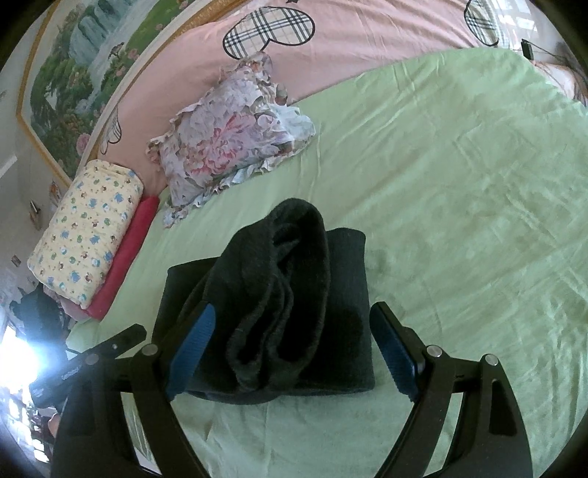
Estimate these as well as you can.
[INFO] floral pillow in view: Yes.
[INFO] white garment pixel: Not in this picture.
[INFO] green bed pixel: (458, 183)
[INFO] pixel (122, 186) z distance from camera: 24 inches.
